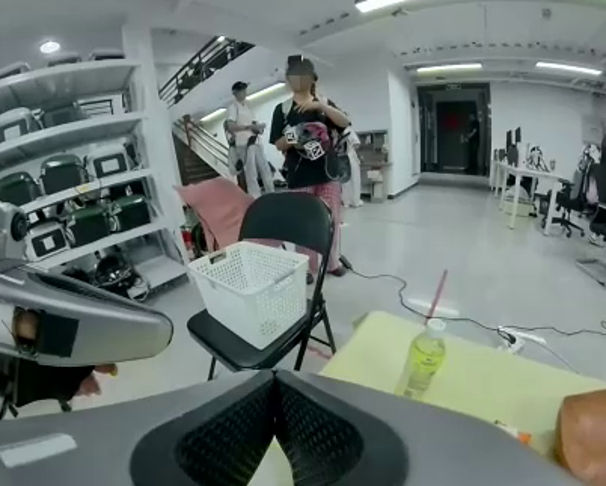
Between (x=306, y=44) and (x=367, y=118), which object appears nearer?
(x=306, y=44)

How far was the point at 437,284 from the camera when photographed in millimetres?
1551

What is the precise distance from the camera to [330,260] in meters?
1.743

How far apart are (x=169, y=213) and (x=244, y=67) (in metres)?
4.013

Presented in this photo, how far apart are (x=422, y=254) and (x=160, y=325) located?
224.6 centimetres

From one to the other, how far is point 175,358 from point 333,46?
481.8 cm

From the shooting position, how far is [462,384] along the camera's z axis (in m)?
0.422

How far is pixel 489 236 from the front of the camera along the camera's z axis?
7.411ft

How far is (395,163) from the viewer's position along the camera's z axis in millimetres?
4124

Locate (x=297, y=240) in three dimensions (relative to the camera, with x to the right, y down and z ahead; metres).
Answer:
(-0.018, -0.008, 0.794)

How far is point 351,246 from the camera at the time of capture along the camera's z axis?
2313 mm

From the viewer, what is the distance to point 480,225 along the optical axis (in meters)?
2.577

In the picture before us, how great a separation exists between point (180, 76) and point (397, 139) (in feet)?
19.444

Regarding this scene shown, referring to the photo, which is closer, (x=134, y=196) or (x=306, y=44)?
(x=134, y=196)

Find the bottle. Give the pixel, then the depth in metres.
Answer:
(425,358), 0.334 metres

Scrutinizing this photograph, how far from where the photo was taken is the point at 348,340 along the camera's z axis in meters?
0.605

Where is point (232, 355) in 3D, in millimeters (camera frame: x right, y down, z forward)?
(-202, 332, 604)

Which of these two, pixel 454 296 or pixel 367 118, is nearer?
pixel 454 296
